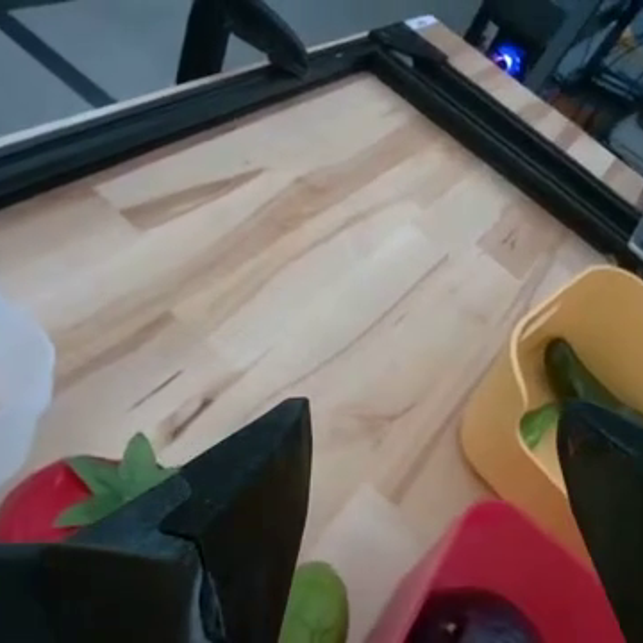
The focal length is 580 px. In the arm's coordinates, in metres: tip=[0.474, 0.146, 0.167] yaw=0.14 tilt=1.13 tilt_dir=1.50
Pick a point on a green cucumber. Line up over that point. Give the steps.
Green cucumber: pixel (318, 606)
Spot straight below the gripper: below the image
Offset right in the image ≈ 0.021 m
Offset up in the image ≈ 0.008 m
Image right, in the arm's axes = (cos(yaw), sin(yaw)) = (cos(0.14), sin(0.14)) = (0.990, 0.140)
Image up, in the arm's axes = (-sin(yaw), cos(yaw)) = (-0.140, 0.990)
Move = offset right × image right + offset up × image up = 0.021 × (0.990, 0.140) + 0.008 × (-0.140, 0.990) = (0.020, 0.011) m
Goal = tip + move = (0.474, 0.146) + (0.020, 0.011) = (0.494, 0.157) m
Length of the move = √(0.020² + 0.011²) = 0.023 m
Lined up already (within 0.02 m)? 0.023 ≥ 0.02, so no
